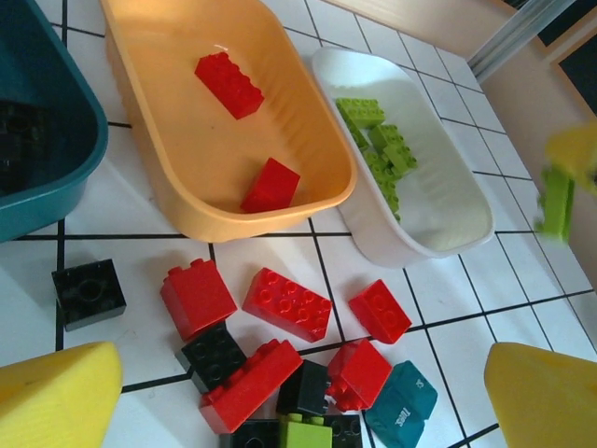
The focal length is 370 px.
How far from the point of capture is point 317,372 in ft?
0.81

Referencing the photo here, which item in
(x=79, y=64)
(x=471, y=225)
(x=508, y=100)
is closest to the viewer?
(x=79, y=64)

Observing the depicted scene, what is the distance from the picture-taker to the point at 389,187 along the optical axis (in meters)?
0.36

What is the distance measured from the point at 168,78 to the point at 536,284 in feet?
1.68

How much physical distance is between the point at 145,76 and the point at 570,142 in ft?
1.07

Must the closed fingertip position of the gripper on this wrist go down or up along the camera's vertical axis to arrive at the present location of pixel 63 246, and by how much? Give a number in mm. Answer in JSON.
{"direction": "up", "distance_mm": 21}

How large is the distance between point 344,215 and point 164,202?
0.17 m

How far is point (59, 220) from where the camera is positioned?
0.778 feet

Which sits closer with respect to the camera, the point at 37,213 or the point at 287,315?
the point at 37,213

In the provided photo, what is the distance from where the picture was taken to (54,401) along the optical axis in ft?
0.23

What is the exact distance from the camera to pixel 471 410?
13.24 inches

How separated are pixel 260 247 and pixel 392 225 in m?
0.11

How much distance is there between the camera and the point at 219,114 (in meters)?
0.35

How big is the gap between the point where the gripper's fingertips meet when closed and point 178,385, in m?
0.17

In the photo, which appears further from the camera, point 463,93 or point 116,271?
point 463,93

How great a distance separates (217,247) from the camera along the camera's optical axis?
11.43 inches

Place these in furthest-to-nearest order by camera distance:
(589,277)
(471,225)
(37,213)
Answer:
(589,277), (471,225), (37,213)

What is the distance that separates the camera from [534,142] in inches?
27.63

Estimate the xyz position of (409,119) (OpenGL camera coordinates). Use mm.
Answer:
(137, 130, -450)

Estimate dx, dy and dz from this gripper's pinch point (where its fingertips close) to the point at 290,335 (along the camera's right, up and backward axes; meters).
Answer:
(-0.006, -0.050, -0.191)

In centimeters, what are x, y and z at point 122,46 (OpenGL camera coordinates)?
(-11.9, 12.2, -24.9)

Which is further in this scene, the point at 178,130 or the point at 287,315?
the point at 178,130

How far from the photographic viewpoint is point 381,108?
1.534ft

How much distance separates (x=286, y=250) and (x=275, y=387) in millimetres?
121

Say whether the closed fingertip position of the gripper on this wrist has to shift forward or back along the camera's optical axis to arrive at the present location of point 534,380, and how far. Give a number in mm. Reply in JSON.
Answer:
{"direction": "back", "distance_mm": 17}

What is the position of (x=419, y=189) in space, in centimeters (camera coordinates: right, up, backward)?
(14.9, 4.4, -44.8)

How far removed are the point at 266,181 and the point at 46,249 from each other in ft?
0.52
